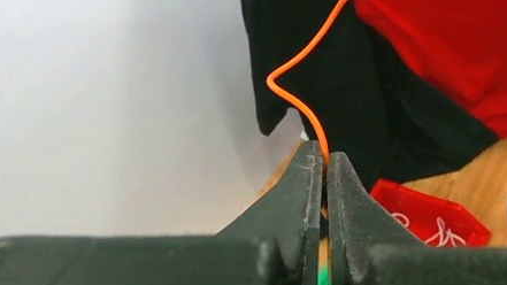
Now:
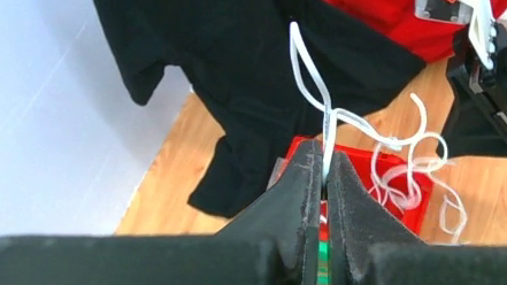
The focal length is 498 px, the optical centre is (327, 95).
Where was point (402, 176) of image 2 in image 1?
[465, 226]
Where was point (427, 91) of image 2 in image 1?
[496, 162]
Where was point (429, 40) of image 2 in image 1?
[502, 117]
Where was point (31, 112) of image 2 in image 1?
[188, 127]
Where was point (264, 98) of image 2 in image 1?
[359, 146]
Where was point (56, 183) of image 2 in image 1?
[193, 186]
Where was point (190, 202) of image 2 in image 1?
hidden
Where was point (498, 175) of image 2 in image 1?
out of view
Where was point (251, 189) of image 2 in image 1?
hidden
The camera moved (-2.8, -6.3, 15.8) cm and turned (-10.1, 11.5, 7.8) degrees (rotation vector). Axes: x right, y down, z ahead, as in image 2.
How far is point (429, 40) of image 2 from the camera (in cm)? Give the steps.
Same point in image 1: (502, 117)
Lens distortion: small
Corrected for the turn = (502, 117) rotated by (10.1, -11.5, -7.8) degrees = (393, 13)
Shift in x = 393 - 429 = -36 px
Pixels from centre = 393 - 327 = 66 px
Depth = (focal length · move right - pixels from centre · move ahead) / shift = (498 · (-2.8) - 66 · 15.8) / (-36) = (-1394.4 - 1042.8) / (-36) = -2437.2 / (-36) = 67.7 cm
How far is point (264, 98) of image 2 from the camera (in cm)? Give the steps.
Same point in image 1: (359, 146)
Lens distortion: small
Corrected for the turn = (359, 146) rotated by (10.1, -11.5, -7.8) degrees = (259, 60)
Shift in y = 60 - 98 = -38 px
Pixels from centre = 60 - 95 = -35 px
Depth = (focal length · move down - pixels from centre · move ahead) / shift = (498 · (-6.3) - (-35) · 15.8) / (-38) = (-3137.4 - (-553)) / (-38) = -2584.4 / (-38) = 68.0 cm
